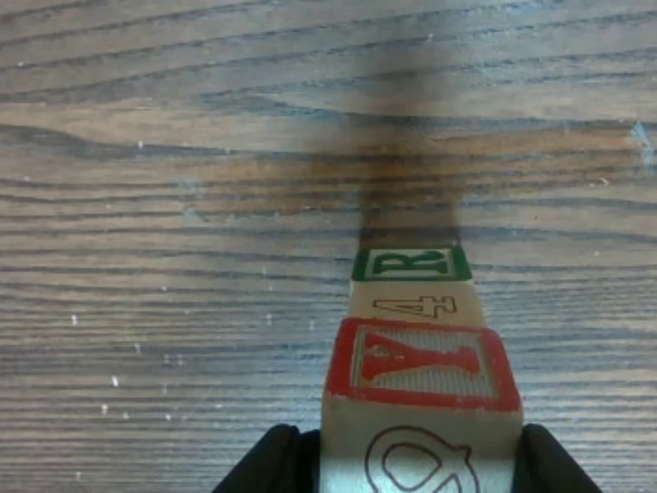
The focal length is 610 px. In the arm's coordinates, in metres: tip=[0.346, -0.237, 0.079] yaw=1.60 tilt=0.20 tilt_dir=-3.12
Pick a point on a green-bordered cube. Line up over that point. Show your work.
Green-bordered cube: pixel (380, 263)
Where the gripper would land: (388, 461)
Offset right in the picture ~ -0.003 m
Offset up in the picture ~ 0.011 m
Picture right, in the arm's axes = (cos(yaw), sin(yaw)) = (cos(1.60), sin(1.60)) = (-0.029, 1.000)
Picture up, in the arm's axes = (-sin(yaw), cos(yaw)) = (-1.000, -0.029)
Move = offset right * picture right + offset up * picture up = -0.003 * (-0.029, 1.000) + 0.011 * (-1.000, -0.029) = (-0.011, -0.003) m
Goal = tip + move = (0.346, -0.237) + (-0.011, -0.003) = (0.335, -0.240) m
Length of the move = sqrt((-0.011)**2 + (-0.003)**2) = 0.011 m
Lined up already (within 0.02 m)? 0.011 < 0.02, so yes
